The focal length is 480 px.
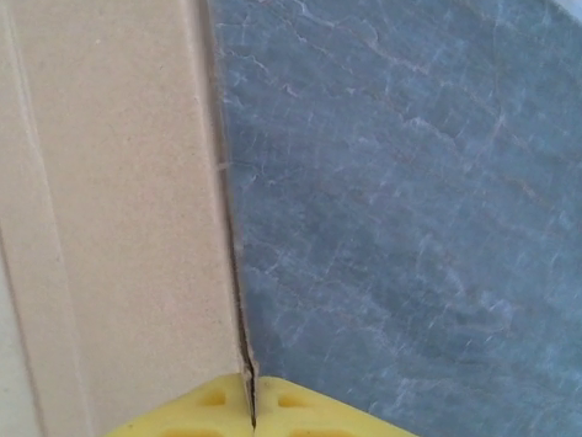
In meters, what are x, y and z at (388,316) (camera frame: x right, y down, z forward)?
(0.065, 0.066, 0.328)

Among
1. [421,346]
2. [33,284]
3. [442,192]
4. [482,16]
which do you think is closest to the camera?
[33,284]

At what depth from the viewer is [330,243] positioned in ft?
1.10

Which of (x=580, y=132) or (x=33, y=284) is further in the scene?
(x=580, y=132)

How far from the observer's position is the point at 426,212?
0.34 meters

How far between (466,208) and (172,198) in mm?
205

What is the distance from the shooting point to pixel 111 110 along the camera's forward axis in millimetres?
308

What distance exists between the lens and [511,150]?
0.36 meters

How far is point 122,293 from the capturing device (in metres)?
0.30

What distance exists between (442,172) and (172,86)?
198 millimetres

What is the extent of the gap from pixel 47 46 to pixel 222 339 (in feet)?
0.73

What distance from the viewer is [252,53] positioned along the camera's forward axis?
354mm

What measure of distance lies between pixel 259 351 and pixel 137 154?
0.15 m

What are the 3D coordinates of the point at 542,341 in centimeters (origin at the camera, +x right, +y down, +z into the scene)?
(17.0, 8.3, 33.5)

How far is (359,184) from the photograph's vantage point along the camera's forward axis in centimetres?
34.4

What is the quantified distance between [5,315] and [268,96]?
0.751 feet

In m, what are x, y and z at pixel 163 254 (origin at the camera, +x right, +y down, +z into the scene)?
(-0.083, 0.023, 0.306)

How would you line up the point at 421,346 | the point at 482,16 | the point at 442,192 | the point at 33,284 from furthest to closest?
the point at 482,16 → the point at 442,192 → the point at 421,346 → the point at 33,284

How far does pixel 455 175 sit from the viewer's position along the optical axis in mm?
352

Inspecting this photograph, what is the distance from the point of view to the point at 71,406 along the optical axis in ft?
0.94

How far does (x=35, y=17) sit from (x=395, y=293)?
301mm

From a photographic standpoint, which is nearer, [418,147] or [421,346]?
[421,346]

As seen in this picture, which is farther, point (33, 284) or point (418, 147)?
point (418, 147)
